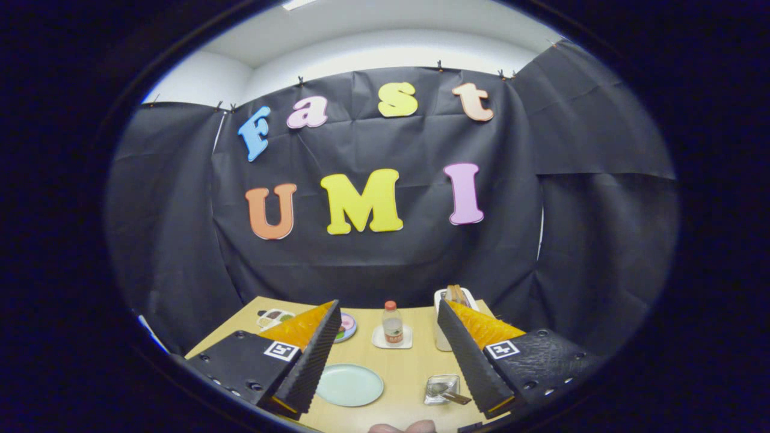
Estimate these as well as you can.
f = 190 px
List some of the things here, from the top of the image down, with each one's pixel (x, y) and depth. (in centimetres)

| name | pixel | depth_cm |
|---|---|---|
| orange letter | [470, 97] | 73.0 |
| yellow letter | [397, 100] | 77.0 |
| purple letter | [310, 111] | 78.9 |
| blue letter | [251, 131] | 80.9 |
| purple letter | [461, 175] | 80.3 |
| yellow letter | [378, 198] | 85.0 |
| orange letter | [255, 198] | 85.3 |
| plastic bottle | [392, 322] | 46.4 |
| white palette tray | [378, 340] | 53.4 |
| white basket | [441, 343] | 43.1 |

